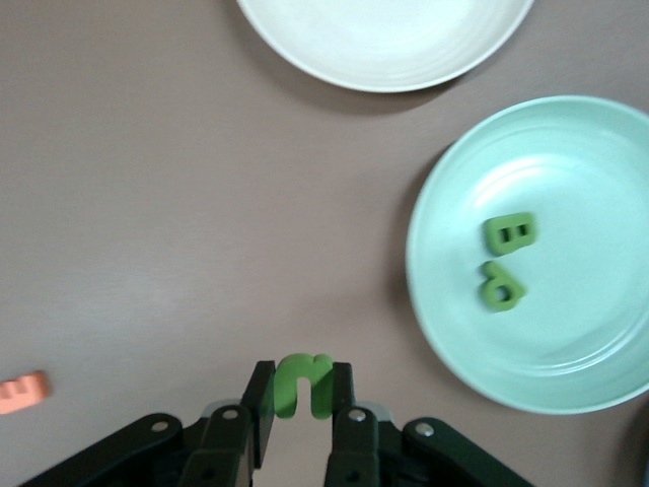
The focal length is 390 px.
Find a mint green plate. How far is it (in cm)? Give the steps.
Location: (564, 159)
Edges: (527, 102), (527, 410)
Apparent size = 410 − 102 = 308 px
Actual size ≈ 19.1 cm
Depth = focal length × actual size / apparent size = 390 × 19.1 / 308 = 24.2 cm
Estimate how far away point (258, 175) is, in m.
0.264
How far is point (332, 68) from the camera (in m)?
0.246
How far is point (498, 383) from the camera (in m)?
0.251
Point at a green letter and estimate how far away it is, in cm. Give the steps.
Location: (510, 232)
Edges: (486, 238), (535, 228)
Apparent size = √((535 − 486)² + (238 − 228)²) = 50 px
Actual size ≈ 3.3 cm
Depth = focal length × actual size / apparent size = 390 × 3.3 / 50 = 25.7 cm
